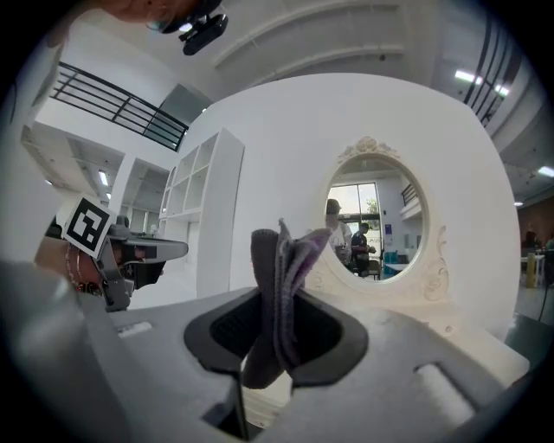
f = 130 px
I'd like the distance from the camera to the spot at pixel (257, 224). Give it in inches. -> 31.7
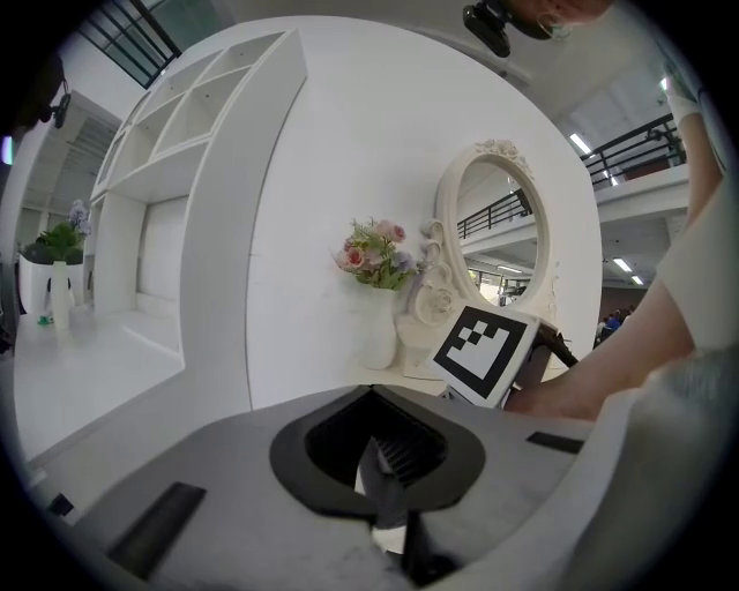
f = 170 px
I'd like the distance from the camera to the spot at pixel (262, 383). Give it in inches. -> 20.4
